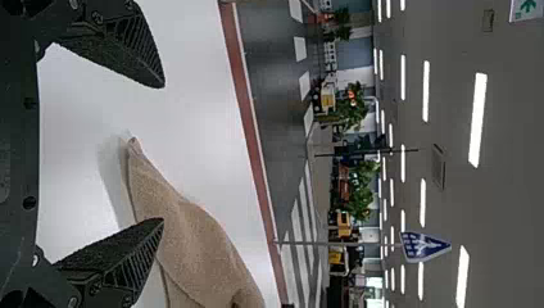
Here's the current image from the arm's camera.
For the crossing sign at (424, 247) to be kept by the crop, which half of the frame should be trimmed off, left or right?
left

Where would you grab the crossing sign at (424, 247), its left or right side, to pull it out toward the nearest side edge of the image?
right

